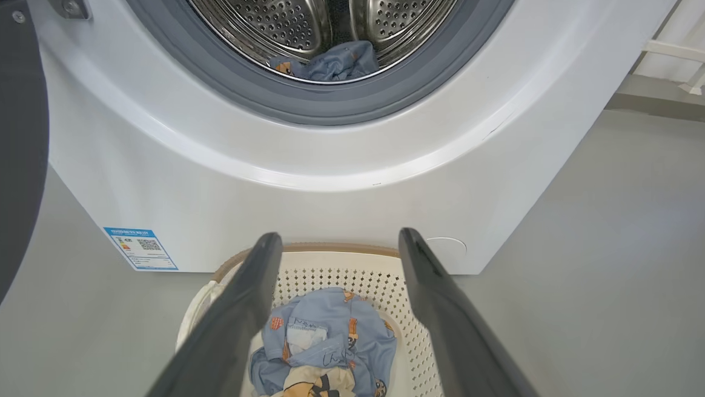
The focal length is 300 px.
Q: How far is the spot at pixel (568, 273) from me, looking through this camera (inches)? Roughly is fine.
A: 23 inches.
Q: I'm trying to figure out if the spot at pixel (316, 102) or the spot at pixel (344, 331) is closer to the camera. Which?
A: The spot at pixel (316, 102).
Q: For this image, determine the depth of the spot at pixel (181, 143). Report lengths in inches. Roughly is fine.
A: 12 inches.
Q: Which has the larger depth value, the spot at pixel (424, 271) or the spot at pixel (115, 139)?
A: The spot at pixel (115, 139).
Q: distance from camera to the spot at pixel (309, 102) (inches)? Roughly is fine.
A: 12 inches.
Q: Tell me the distance between the spot at pixel (309, 102) and the spot at pixel (344, 331). Report lengths in inches. Roughly is fine.
A: 12 inches.
